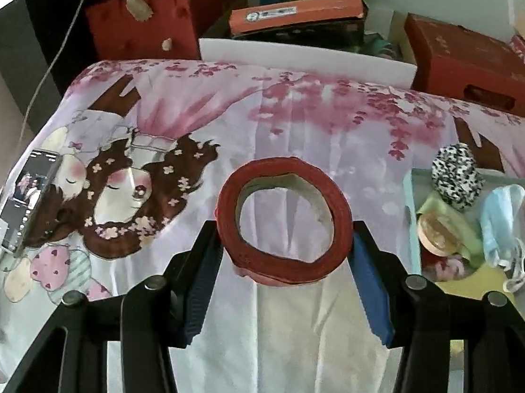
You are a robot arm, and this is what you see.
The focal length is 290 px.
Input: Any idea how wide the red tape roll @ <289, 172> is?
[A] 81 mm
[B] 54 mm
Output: [B]
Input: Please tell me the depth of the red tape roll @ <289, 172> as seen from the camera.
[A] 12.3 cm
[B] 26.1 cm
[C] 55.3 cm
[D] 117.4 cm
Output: [A]
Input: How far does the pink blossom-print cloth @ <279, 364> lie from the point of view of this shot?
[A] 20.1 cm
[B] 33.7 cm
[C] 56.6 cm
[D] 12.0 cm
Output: [A]
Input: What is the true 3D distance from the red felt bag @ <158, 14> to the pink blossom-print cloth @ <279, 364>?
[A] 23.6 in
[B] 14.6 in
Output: [A]
